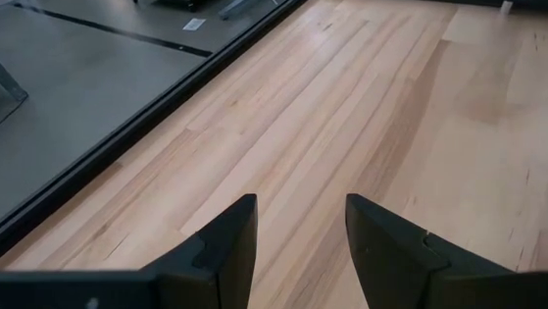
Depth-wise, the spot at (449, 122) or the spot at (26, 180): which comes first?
the spot at (449, 122)
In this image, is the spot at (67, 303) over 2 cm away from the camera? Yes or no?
yes
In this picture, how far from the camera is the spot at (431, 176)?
28.8 cm
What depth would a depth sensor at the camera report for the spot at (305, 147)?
33.3 cm
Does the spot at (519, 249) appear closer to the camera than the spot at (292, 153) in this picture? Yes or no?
yes
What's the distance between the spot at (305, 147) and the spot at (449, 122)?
15.2 cm
